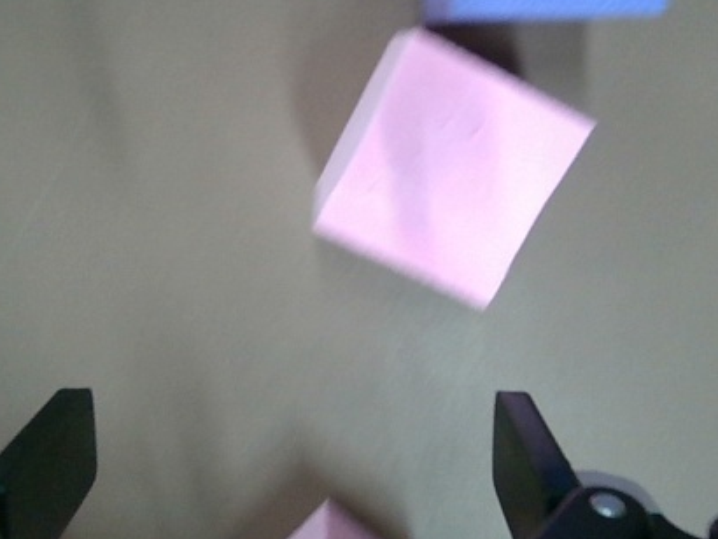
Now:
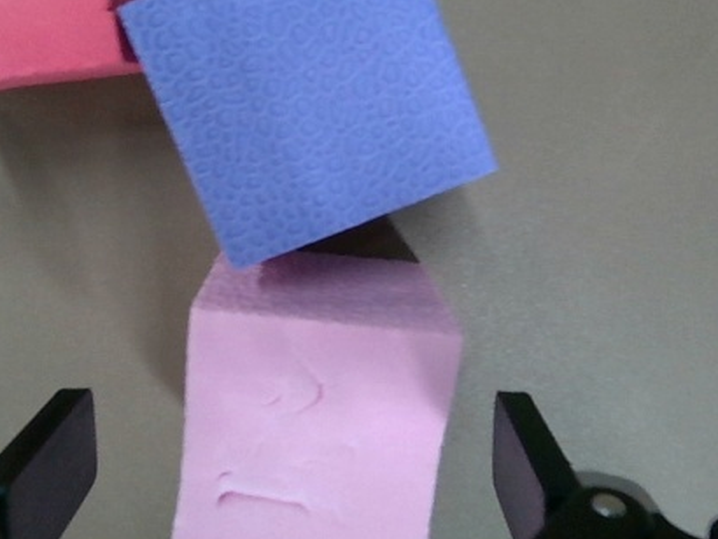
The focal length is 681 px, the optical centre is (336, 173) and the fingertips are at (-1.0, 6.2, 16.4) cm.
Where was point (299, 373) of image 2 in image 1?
[468, 112]
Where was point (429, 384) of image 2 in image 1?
[553, 157]
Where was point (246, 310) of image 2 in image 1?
[448, 52]
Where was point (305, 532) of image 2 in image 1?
[424, 231]
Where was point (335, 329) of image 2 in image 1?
[505, 90]
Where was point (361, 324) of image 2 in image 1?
[524, 95]
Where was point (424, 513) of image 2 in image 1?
[514, 247]
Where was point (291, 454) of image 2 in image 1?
[437, 168]
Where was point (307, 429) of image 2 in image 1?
[455, 155]
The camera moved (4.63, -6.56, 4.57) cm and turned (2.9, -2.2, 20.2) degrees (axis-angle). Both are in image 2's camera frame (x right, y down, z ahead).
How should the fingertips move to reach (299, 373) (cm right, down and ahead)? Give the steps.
Same point in image 1: (468, 112)
Lens distortion: small
Corrected for the turn = (468, 112) rotated by (-2.9, 2.2, -20.2) degrees = (471, 99)
Parallax in y = 99 - 373 = -274 px
Pixels from centre = 99 - 173 = -74 px
Depth = (focal length * move down - pixels from centre * move ahead) / parallax = (681 * (-6.56) - (-74) * 4.57) / (-274) = (-4467.36 - (-338.18)) / (-274) = -4129.18 / (-274) = 15.1 cm
Right of the camera = (x - centre x) * depth / focal length = (299 - 336) * 15.1 / 681 = -0.8 cm
Down from the camera = (y - centre y) * depth / focal length = (373 - 173) * 15.1 / 681 = 4.4 cm
From the fingertips = (right, down, depth) - fingertips = (-0.8, 4.4, 15.1) - (-1.0, 6.2, 16.4) = (0.2, -1.8, -1.3) cm
If I closed now, would that point be between the fingertips? no
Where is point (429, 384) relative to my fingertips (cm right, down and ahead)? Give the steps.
Same point in image 1: (553, 157)
Lens distortion: small
Corrected for the turn = (553, 157) rotated by (-2.9, 2.2, -20.2) degrees = (568, 111)
Parallax in y = 111 - 384 = -273 px
Pixels from centre = 111 - 173 = -62 px
Depth = (focal length * move down - pixels from centre * move ahead) / parallax = (681 * (-6.56) - (-62) * 4.57) / (-273) = (-4467.36 - (-283.34)) / (-273) = -4184.02 / (-273) = 15.3 cm
Right of the camera = (x - centre x) * depth / focal length = (429 - 336) * 15.3 / 681 = 2.1 cm
Down from the camera = (y - centre y) * depth / focal length = (384 - 173) * 15.3 / 681 = 4.7 cm
From the fingertips = (right, down, depth) - fingertips = (2.1, 4.7, 15.3) - (-1.0, 6.2, 16.4) = (3.1, -1.5, -1.1) cm
If I closed now, would that point be between the fingertips? maybe
